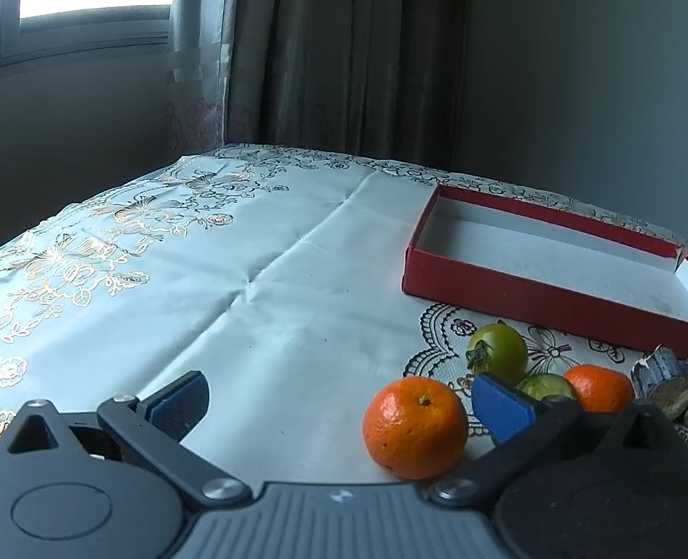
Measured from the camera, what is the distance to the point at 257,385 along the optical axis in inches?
7.58

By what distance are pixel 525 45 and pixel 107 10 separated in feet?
3.72

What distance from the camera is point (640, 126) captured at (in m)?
0.85

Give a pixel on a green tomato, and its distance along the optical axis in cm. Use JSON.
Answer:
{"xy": [499, 346], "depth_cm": 19.5}

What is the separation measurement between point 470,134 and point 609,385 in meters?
1.23

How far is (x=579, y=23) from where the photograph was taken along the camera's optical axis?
850 millimetres

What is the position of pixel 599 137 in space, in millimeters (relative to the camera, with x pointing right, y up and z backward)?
(760, 419, -951)

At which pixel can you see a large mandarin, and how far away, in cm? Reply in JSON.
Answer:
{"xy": [415, 434], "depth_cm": 14.0}

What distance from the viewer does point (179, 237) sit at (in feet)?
1.08

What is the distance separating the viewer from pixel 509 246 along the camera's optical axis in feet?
1.19

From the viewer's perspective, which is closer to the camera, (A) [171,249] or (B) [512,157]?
(A) [171,249]

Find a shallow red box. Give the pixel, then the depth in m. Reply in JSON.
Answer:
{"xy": [566, 307], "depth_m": 0.238}

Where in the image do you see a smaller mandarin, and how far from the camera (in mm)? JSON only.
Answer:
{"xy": [599, 387], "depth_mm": 154}

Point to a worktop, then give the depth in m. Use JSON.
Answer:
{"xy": [298, 270], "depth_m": 0.293}

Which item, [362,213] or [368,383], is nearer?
[368,383]

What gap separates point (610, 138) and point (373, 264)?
3.483 ft

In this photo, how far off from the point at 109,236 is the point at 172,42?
55.0cm

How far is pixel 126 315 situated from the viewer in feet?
0.75

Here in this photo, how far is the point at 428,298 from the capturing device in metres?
0.27

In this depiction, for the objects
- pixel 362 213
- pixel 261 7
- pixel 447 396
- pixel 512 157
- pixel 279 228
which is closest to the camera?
pixel 447 396

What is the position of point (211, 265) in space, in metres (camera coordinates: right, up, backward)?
(-0.101, 0.011, -0.292)

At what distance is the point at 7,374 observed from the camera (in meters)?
0.17
